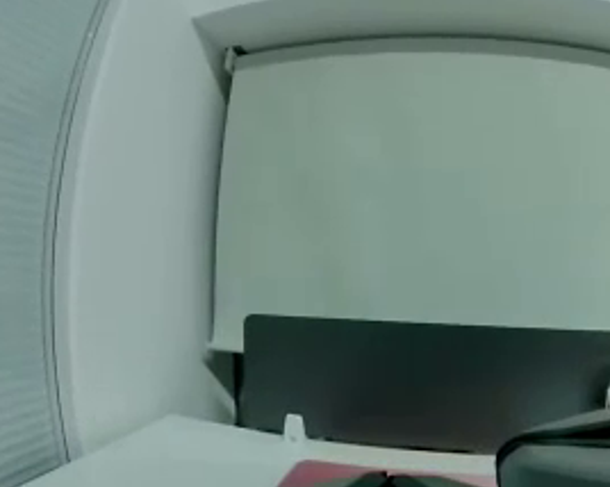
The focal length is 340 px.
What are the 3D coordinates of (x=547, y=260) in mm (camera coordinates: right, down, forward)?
(548, 22, 663)

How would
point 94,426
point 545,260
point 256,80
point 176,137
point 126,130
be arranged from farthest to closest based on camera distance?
1. point 256,80
2. point 176,137
3. point 126,130
4. point 545,260
5. point 94,426

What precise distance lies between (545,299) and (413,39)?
75.2 centimetres

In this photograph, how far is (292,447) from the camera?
59.7cm

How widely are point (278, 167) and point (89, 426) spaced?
72.8 cm

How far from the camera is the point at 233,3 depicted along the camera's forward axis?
870 millimetres

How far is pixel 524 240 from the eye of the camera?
68.8 centimetres

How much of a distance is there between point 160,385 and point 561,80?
1249mm

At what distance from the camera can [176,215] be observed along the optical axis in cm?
88.1

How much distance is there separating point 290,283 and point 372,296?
210 mm

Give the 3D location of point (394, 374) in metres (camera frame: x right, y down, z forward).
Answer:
(0.156, 0.234, 0.570)

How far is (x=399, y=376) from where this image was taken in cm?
56.7

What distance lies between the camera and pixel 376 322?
59.3 cm

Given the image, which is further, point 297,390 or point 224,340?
point 224,340

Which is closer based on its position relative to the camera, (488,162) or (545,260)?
(545,260)

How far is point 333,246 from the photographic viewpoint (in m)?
0.841

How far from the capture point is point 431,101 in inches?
31.89

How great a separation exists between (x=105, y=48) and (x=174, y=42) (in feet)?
0.756

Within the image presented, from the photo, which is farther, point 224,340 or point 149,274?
point 224,340

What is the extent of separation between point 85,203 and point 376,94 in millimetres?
699

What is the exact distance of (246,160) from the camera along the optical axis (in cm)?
95.8

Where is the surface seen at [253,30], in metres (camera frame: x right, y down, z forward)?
(-0.163, -0.604, 0.951)

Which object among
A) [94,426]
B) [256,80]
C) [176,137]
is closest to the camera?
[94,426]
